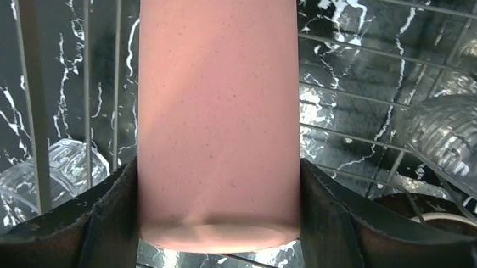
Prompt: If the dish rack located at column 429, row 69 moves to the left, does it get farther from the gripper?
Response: nope

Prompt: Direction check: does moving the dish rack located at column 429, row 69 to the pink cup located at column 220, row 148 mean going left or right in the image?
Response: left

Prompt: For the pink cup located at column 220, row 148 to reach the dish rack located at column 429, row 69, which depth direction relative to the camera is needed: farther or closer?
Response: farther

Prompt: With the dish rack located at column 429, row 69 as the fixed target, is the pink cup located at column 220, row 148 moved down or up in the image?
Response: up

